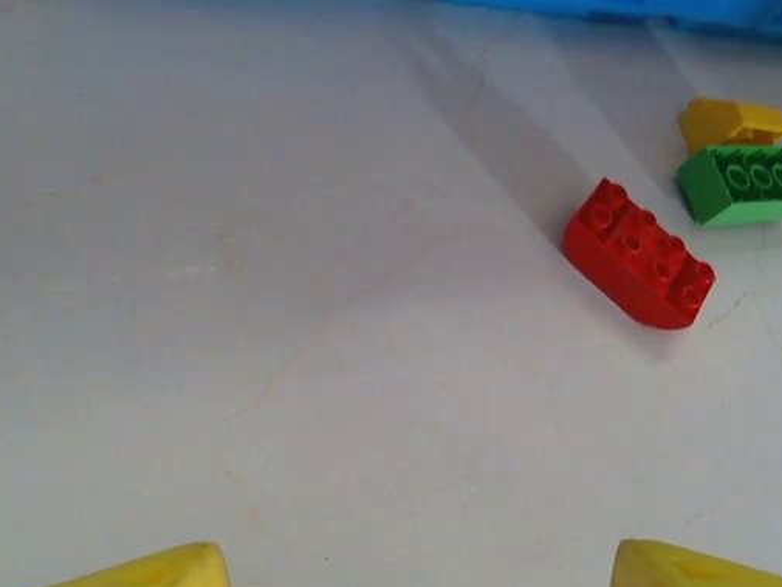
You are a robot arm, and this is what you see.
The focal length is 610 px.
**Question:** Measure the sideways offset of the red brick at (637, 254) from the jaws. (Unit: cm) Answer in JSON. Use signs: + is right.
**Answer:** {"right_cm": 8.6}

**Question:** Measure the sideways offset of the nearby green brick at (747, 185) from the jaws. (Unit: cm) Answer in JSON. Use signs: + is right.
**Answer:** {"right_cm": 15.2}

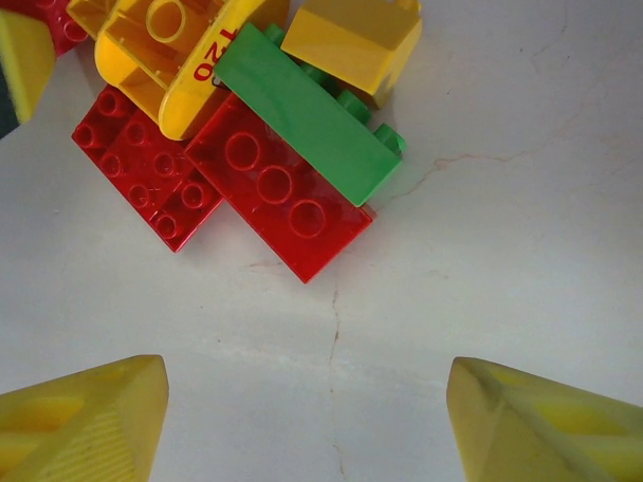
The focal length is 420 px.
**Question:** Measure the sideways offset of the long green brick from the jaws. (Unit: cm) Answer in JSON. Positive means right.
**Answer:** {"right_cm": -0.1}

